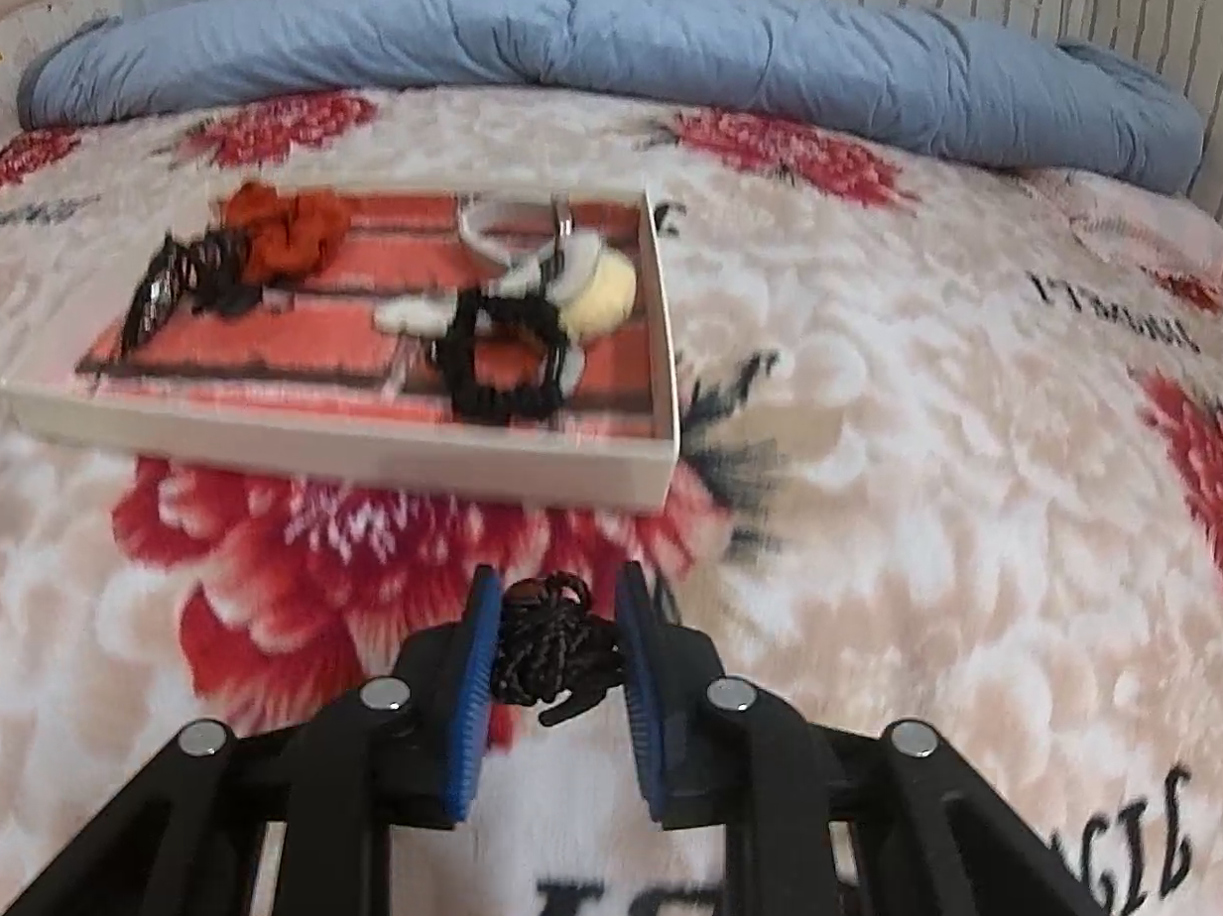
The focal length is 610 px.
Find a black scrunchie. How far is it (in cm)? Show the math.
Position in the image: (533, 401)
Opposite edges: (431, 352), (565, 363)
Apparent size = √((565 - 431)² + (363 - 352)²) = 134 px
Physical size ≈ 5.8 cm
Depth = focal length · physical size / apparent size = 610 · 5.8 / 134 = 26.4 cm
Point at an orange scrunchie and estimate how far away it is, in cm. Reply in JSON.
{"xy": [296, 232], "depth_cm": 32.3}
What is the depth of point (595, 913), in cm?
12.7
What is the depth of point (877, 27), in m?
0.618
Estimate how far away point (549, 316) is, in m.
0.263
